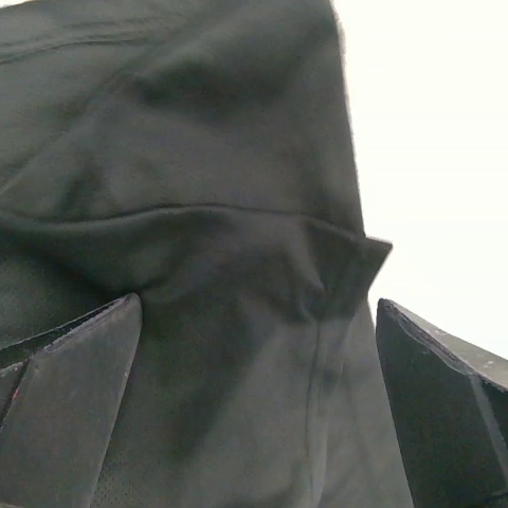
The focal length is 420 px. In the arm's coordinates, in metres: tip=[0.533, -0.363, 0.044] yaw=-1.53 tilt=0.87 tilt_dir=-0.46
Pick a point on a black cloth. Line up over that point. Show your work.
Black cloth: pixel (199, 212)
Spot straight below the gripper: (236, 296)
Offset right in the picture ≈ -0.015 m
Offset up in the picture ≈ 0.034 m
Picture right, in the arm's axes = (cos(yaw), sin(yaw)) = (cos(-1.53), sin(-1.53)) = (0.041, -0.999)
Picture up, in the arm's axes = (-sin(yaw), cos(yaw)) = (0.999, 0.041)
Move = offset right × picture right + offset up × picture up = -0.015 × (0.041, -0.999) + 0.034 × (0.999, 0.041) = (0.033, 0.016) m
Target = tip + move = (0.533, -0.363) + (0.033, 0.016) = (0.566, -0.347) m
Length of the move = √(0.033² + 0.016²) = 0.037 m
Lined up to begin with (within 0.02 m)? 0.037 ≥ 0.02, so no
